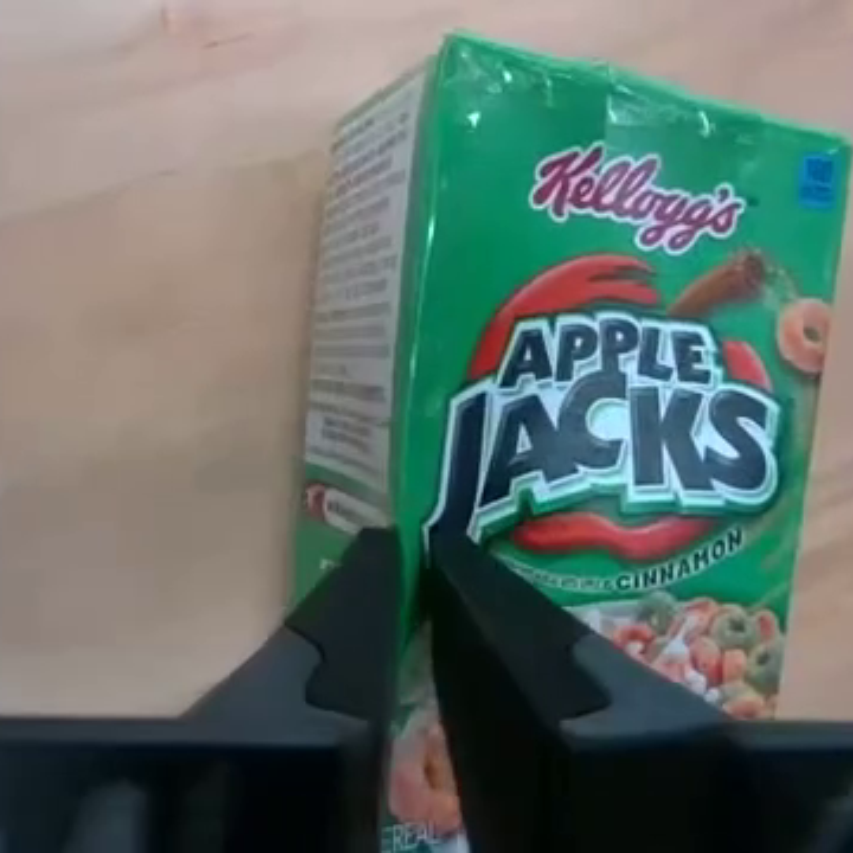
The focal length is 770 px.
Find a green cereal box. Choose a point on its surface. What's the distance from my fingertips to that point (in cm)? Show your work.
Where the fingertips would meet: at (419, 566), depth: about 11.0 cm
Green cereal box: at (584, 221), depth: about 10.6 cm
Forward = object depth - fingertip depth = 10.6 - 11.0 = -0.4 cm
Right of the fingertips: about 2.2 cm
Down from the fingertips: about -4.8 cm
Total distance = sqrt(forward^2 + right^2 + down^2) = sqrt((-0.4)^2 + 2.2^2 + (-4.8)^2) = 5.3 cm
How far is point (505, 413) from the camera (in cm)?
10.5
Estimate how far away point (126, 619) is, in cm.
13.8
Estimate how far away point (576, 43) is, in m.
0.147
